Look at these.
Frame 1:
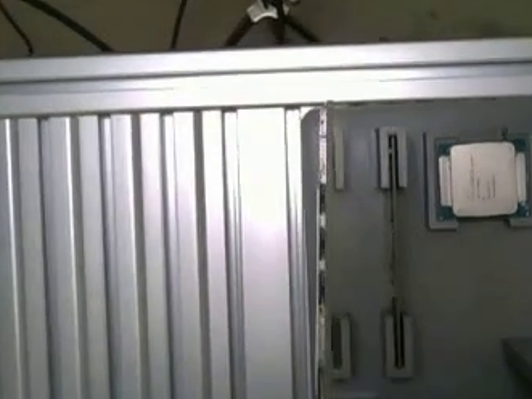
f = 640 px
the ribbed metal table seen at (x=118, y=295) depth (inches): 16
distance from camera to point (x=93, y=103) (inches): 16
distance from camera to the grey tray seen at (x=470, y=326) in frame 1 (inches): 15
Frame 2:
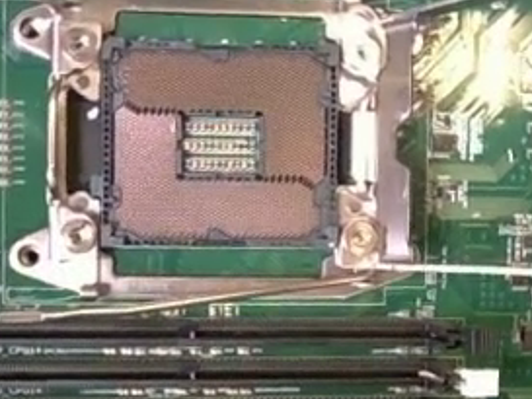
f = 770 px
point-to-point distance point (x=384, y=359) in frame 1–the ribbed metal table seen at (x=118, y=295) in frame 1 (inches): 7
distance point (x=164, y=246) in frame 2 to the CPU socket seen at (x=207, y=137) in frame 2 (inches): 1
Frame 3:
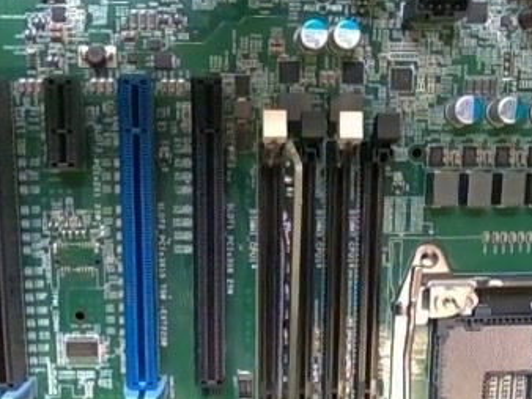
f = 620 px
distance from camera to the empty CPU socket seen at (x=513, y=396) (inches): 8
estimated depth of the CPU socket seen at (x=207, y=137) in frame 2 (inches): 8
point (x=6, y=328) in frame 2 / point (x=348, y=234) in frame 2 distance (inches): 3
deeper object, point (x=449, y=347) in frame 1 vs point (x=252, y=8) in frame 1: point (x=252, y=8) in frame 1
